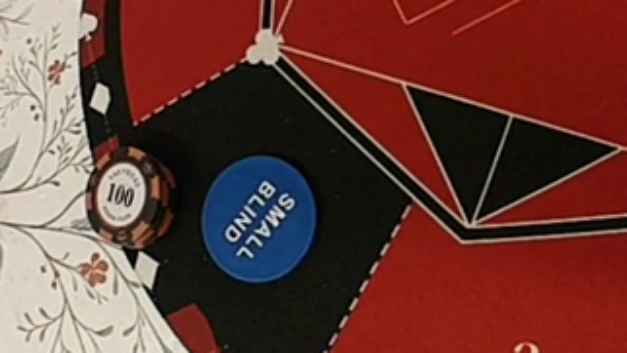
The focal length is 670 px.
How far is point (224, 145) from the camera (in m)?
0.26
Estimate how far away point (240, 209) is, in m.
0.25
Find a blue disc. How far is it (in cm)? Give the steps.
Position in the image: (261, 201)
Edge pixels: (258, 156), (258, 281)
Size in the image = 281 - 156 = 125 px
True size ≈ 4.8 cm
Distance = focal length * true size / size in the image = 670 * 4.8 / 125 = 25.7 cm
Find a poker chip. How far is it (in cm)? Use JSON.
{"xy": [131, 186], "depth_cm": 24.8}
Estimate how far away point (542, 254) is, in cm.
21.9
